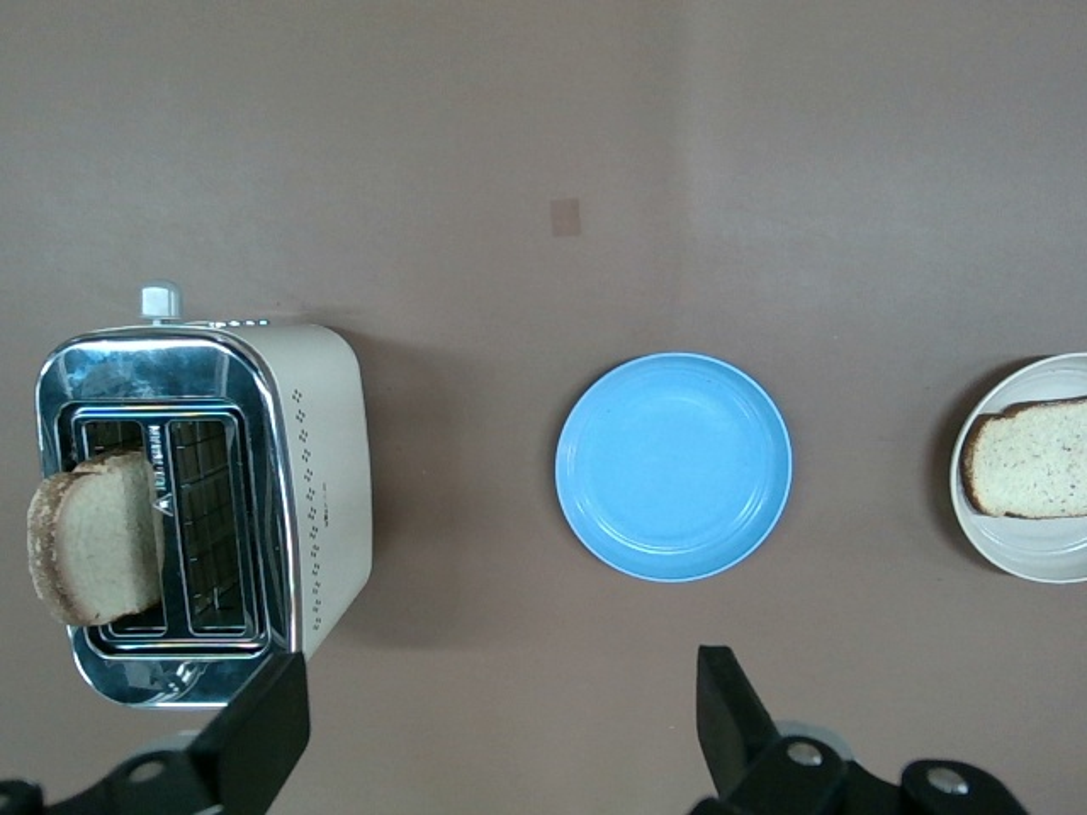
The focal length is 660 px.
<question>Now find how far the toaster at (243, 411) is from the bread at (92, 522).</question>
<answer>approx. 10.6 cm</answer>
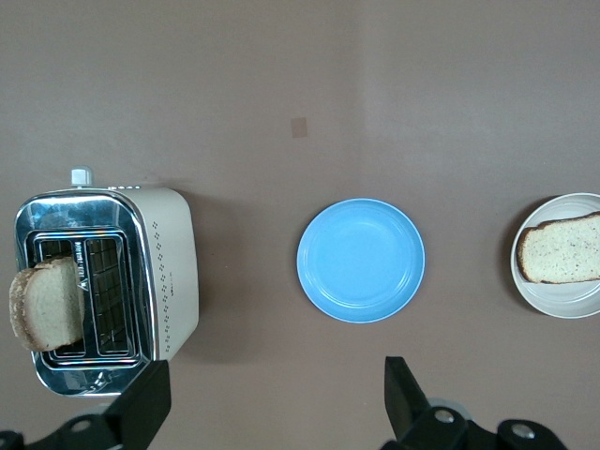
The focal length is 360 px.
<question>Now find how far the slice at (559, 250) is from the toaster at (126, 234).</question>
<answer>approx. 61.7 cm</answer>
